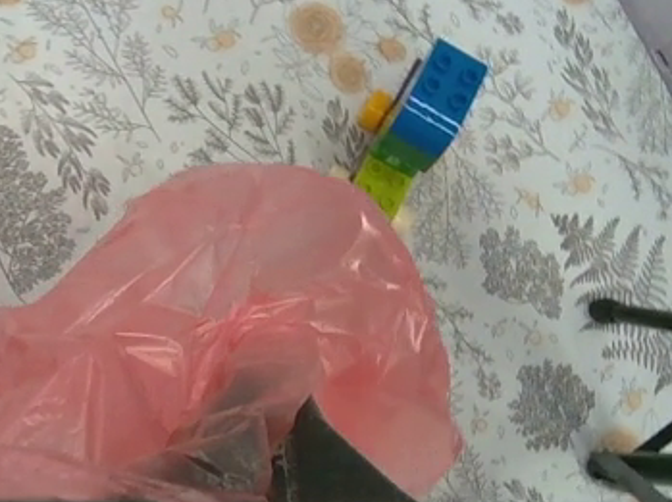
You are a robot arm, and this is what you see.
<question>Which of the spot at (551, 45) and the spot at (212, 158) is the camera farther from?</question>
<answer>The spot at (551, 45)</answer>
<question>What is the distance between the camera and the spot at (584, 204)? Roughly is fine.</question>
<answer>Approximately 56 centimetres</answer>
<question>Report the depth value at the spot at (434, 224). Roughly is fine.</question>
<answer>Approximately 52 centimetres</answer>
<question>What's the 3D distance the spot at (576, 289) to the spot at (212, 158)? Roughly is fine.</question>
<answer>Approximately 27 centimetres</answer>
